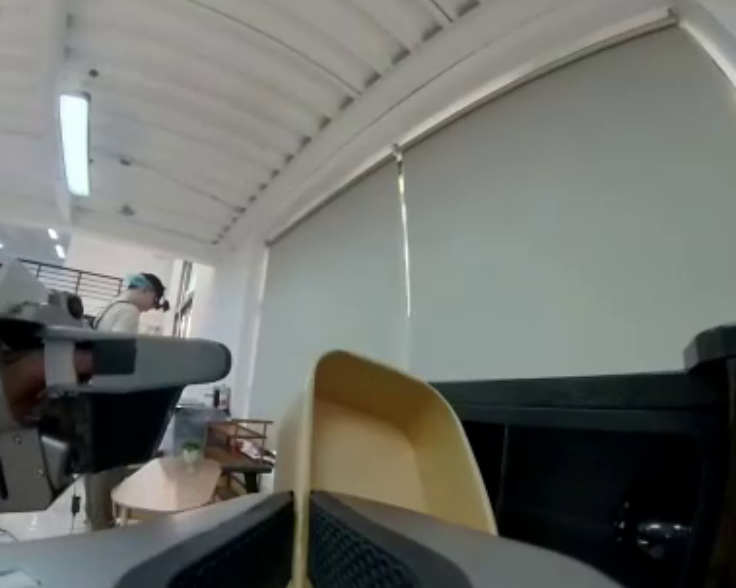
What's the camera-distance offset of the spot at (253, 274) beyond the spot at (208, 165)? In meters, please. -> 0.58
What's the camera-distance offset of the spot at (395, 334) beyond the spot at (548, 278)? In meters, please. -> 0.46
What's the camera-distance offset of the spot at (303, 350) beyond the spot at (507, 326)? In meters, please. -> 0.92
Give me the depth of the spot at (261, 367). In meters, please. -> 2.56
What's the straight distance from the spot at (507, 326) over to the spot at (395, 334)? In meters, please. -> 0.61
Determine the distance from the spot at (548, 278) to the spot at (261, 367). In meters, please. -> 2.34
